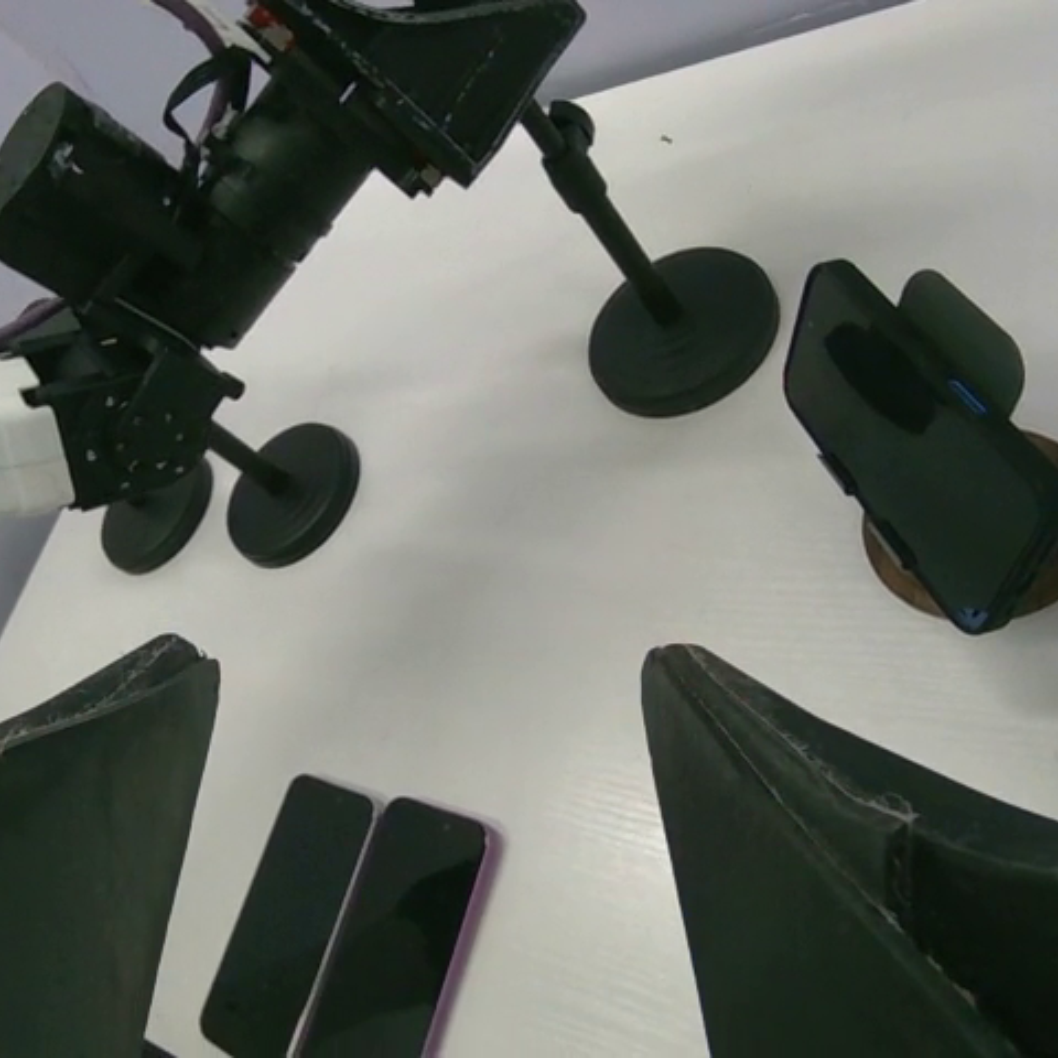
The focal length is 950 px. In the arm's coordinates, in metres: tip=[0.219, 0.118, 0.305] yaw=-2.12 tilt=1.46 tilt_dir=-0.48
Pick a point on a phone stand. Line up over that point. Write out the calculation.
Phone stand: pixel (940, 309)
Going straight down, the gripper lands at: (872, 931)
Gap right in the picture ≈ 0.092 m
Gap up in the picture ≈ 0.178 m
Picture right, in the arm's axes = (cos(yaw), sin(yaw)) = (cos(-2.12), sin(-2.12)) = (-0.522, -0.853)
Picture up, in the arm's axes = (-sin(yaw), cos(yaw)) = (0.853, -0.522)
Move = gap right × picture right + gap up × picture up = 0.092 × (-0.522, -0.853) + 0.178 × (0.853, -0.522) = (0.104, -0.171) m
Target = tip + move = (0.219, 0.118) + (0.104, -0.171) = (0.323, -0.053) m
Length of the move = √(0.104² + (-0.171)²) = 0.200 m
Lined up before the move (within 0.02 m)? 0.200 ≥ 0.02, so no
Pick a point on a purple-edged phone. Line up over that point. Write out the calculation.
Purple-edged phone: pixel (406, 920)
Going straight down, the gripper lands at: (872, 931)
Gap right in the picture ≈ -0.214 m
Gap up in the picture ≈ 0.024 m
Picture right, in the arm's axes = (cos(yaw), sin(yaw)) = (cos(-2.12), sin(-2.12)) = (-0.522, -0.853)
Picture up, in the arm's axes = (-sin(yaw), cos(yaw)) = (0.853, -0.522)
Move = gap right × picture right + gap up × picture up = -0.214 × (-0.522, -0.853) + 0.024 × (0.853, -0.522) = (0.132, 0.170) m
Target = tip + move = (0.219, 0.118) + (0.132, 0.170) = (0.351, 0.288) m
Length of the move = √(0.132² + 0.170²) = 0.215 m
Lined up before the move (within 0.02 m)? 0.215 ≥ 0.02, so no
